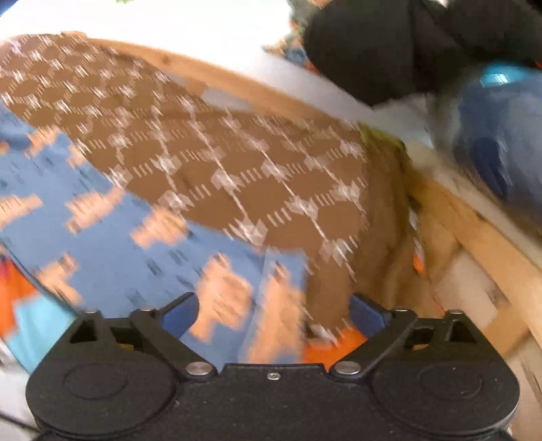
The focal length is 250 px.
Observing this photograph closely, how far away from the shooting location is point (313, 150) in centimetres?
39.5

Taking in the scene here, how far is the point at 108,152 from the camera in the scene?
0.296m

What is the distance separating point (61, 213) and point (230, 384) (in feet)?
0.837

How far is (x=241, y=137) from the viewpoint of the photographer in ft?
1.318

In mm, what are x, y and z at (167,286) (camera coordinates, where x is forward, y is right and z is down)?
(181, -83, 41)

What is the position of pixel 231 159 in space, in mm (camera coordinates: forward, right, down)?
(336, -58, -103)

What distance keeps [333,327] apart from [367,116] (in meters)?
0.593

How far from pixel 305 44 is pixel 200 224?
37.0cm

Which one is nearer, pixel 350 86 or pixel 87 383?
pixel 87 383

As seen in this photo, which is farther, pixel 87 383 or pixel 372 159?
pixel 372 159

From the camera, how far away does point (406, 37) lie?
0.832 ft

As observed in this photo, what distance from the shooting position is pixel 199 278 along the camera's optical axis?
0.203 metres

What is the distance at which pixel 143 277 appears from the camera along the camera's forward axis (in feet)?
0.585

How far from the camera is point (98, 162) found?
0.922 feet

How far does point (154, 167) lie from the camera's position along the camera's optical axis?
12.06 inches

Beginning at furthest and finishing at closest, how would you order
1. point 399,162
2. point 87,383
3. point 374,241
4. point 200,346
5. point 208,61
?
point 208,61 > point 399,162 > point 374,241 > point 200,346 > point 87,383

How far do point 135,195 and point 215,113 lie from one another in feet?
0.976

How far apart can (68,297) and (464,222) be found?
0.483 m

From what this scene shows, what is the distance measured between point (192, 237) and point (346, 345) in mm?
174

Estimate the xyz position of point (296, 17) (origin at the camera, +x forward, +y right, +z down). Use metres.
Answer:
(0.477, 0.058, -0.562)

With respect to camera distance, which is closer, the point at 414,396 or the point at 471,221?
the point at 414,396

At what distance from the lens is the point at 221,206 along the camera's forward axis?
28.7 cm

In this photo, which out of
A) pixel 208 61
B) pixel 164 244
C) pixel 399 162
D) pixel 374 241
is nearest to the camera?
pixel 164 244
